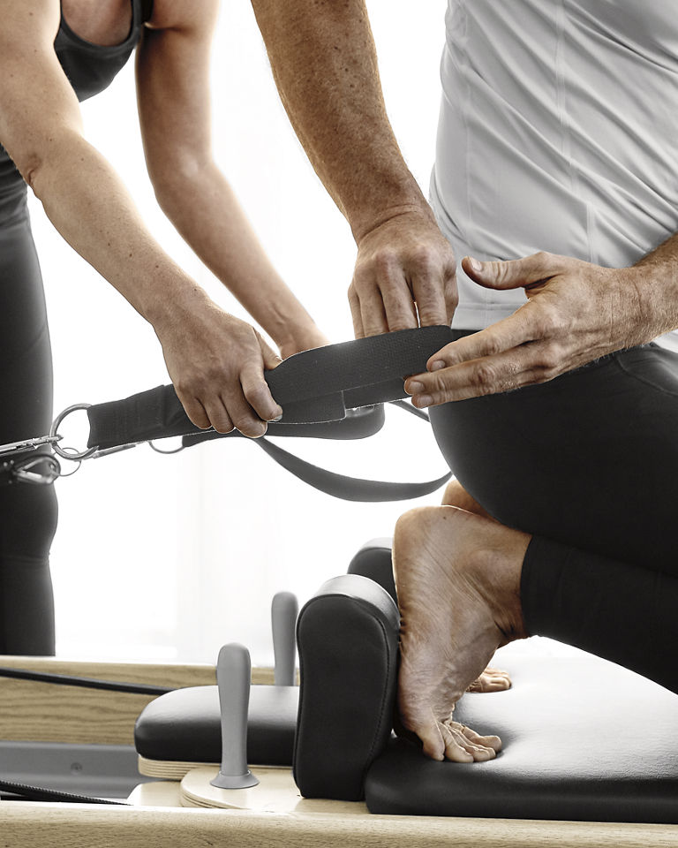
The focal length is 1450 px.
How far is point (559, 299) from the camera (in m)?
1.169
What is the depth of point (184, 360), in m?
1.201
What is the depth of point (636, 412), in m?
1.247
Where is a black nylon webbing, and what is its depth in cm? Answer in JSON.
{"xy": [305, 404], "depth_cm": 117.2}
